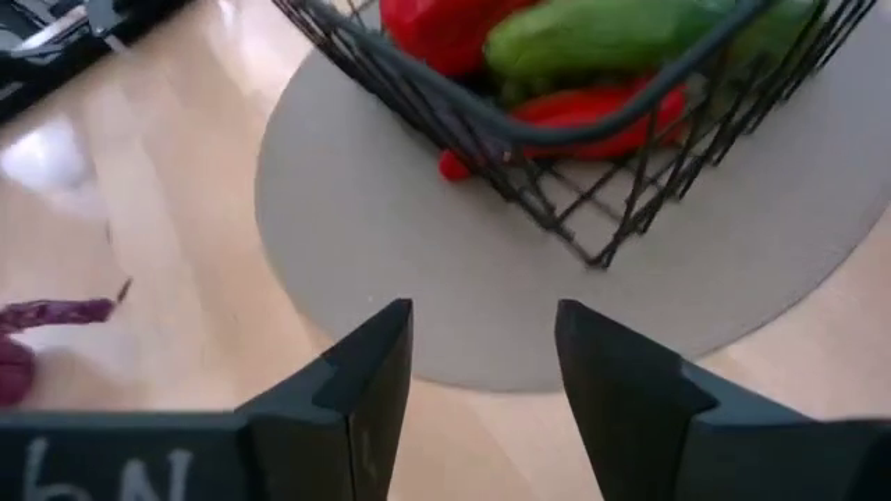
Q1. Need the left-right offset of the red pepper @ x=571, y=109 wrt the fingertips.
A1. It's 5.3 centimeters right.

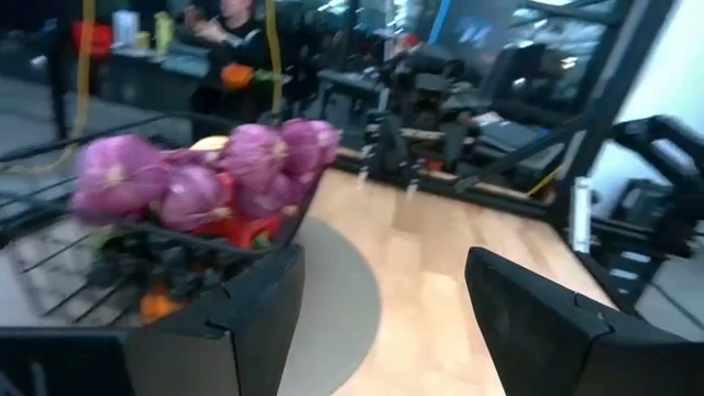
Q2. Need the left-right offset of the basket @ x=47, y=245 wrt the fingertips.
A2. It's 33.8 centimeters left.

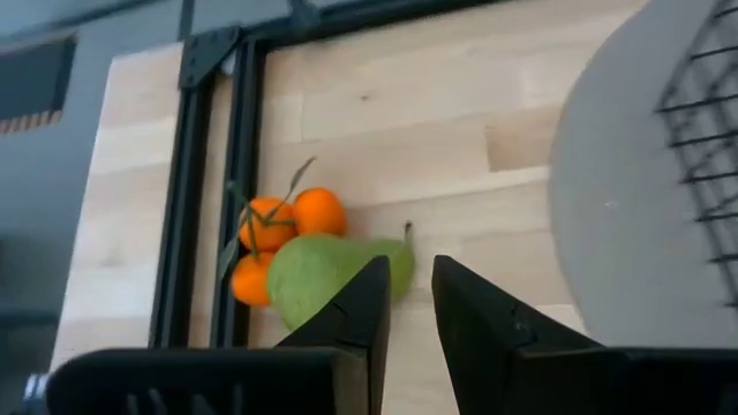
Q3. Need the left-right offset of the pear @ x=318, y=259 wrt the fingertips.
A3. It's 4.2 centimeters left.

